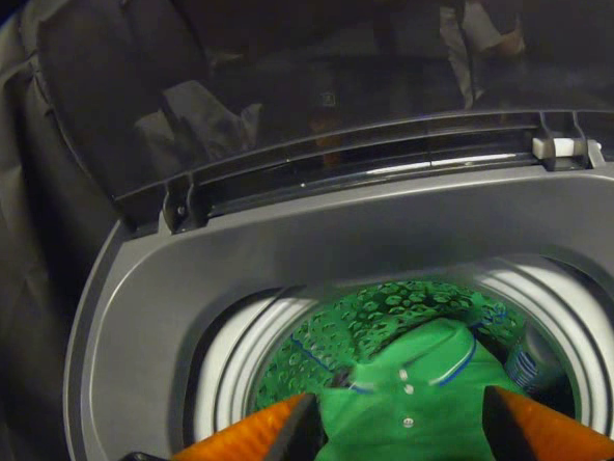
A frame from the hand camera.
Give me the depth of the point at (438,30). Report lengths in cm. Number only.
Answer: 12.6
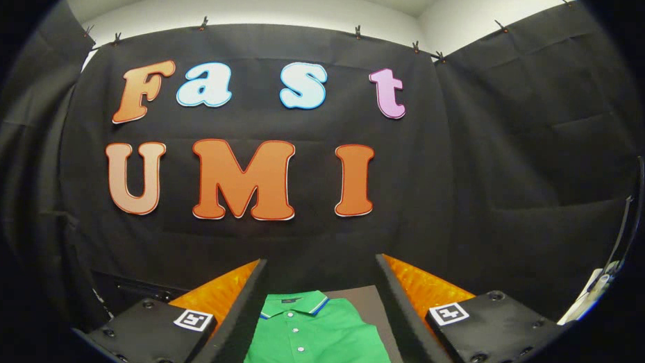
Give me the depth of the point at (325,112). Report lengths in cm. Number only.
Answer: 100.2
